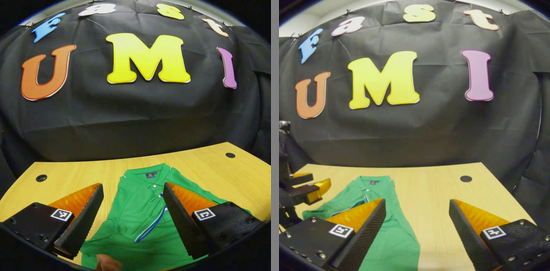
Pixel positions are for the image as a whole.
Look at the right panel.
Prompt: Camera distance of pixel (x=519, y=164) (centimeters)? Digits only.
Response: 62.3

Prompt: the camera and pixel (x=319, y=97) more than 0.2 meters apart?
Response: Yep

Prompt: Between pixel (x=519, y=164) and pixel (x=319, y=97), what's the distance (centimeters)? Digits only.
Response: 128.1

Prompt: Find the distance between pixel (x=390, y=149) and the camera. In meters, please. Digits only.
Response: 0.654

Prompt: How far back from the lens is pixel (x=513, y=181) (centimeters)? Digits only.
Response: 67.2

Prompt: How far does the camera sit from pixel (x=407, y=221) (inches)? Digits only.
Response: 12.6

